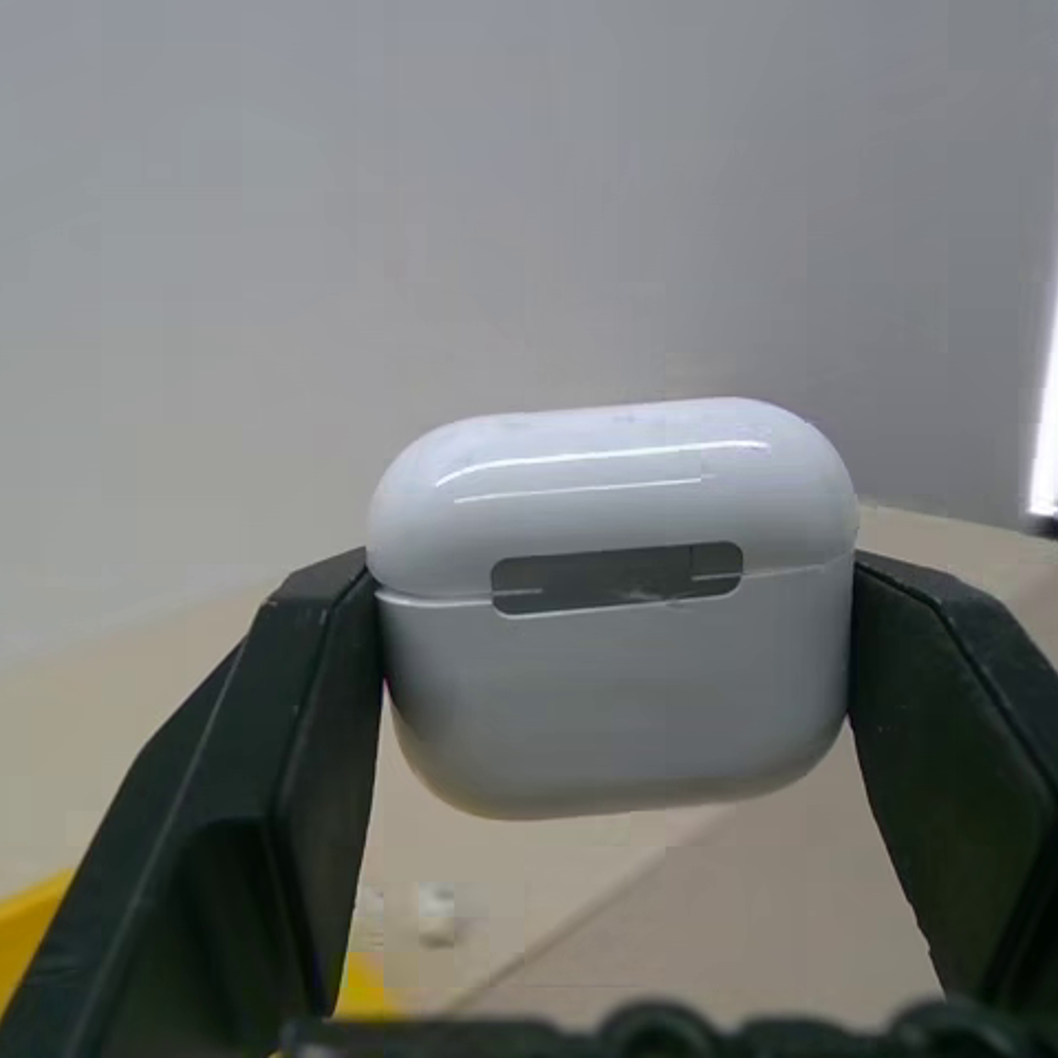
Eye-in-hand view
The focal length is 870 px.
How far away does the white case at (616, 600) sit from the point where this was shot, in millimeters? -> 84
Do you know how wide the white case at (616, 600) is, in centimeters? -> 4.6
